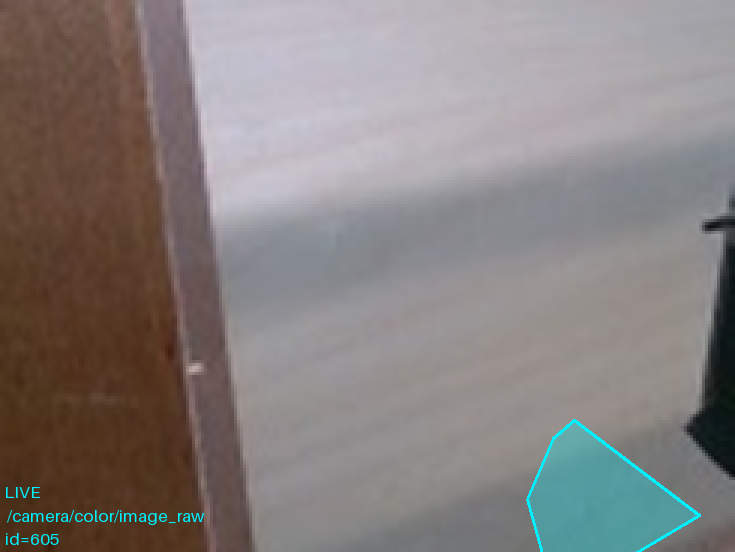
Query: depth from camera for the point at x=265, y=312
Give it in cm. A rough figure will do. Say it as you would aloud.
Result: Eighteen centimetres
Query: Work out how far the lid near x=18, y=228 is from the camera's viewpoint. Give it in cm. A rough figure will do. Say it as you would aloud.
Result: Seven centimetres
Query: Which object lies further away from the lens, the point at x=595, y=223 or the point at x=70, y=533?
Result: The point at x=595, y=223
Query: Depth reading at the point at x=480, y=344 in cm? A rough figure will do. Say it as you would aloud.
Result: Nineteen centimetres
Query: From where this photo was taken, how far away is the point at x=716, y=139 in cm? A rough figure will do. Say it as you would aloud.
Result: Twenty-five centimetres
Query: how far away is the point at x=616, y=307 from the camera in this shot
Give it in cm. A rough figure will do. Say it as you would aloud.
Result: Twenty-one centimetres
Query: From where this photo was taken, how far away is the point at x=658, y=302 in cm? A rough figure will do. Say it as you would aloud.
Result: Twenty-two centimetres
